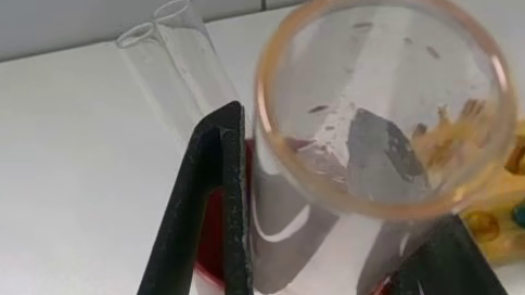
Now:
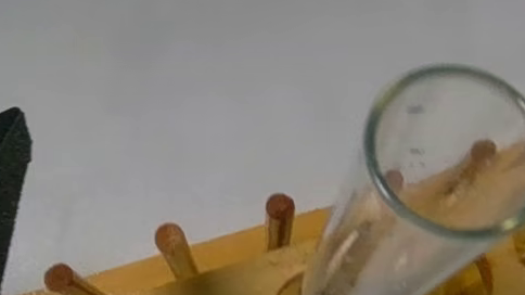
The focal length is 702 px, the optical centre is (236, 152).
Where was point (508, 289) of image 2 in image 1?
out of view
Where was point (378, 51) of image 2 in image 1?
out of view
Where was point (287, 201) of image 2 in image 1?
out of view
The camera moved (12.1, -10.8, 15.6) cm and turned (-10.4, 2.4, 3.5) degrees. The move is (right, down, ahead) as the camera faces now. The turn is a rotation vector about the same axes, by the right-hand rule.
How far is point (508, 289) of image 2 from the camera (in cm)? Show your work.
Match in image 1: out of view, so can't triangulate
Depth by eye ~ 15.9 cm
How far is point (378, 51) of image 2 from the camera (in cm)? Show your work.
Match in image 1: out of view, so can't triangulate
Depth by eye ~ 28.2 cm
